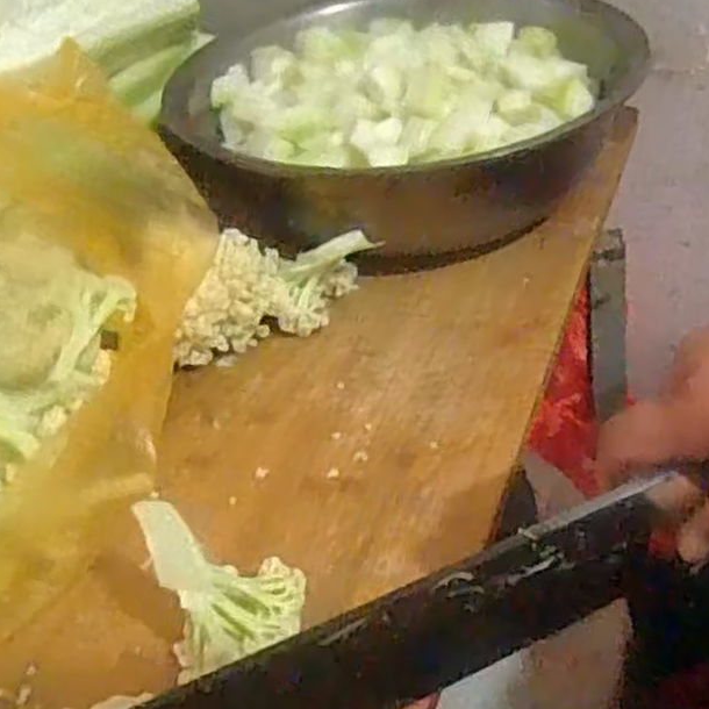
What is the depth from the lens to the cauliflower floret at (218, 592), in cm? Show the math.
Edges: (151, 498), (200, 676)
Actual span parallel to the image plane ≈ 8.9 cm
Span in pixels = √((200 − 151)² + (676 − 498)²) = 185 px
Focal length ≈ 850 px
Distance from the camera = focal length × actual span ÷ span in pixels = 850 × 8.9 ÷ 185 = 40.9 cm
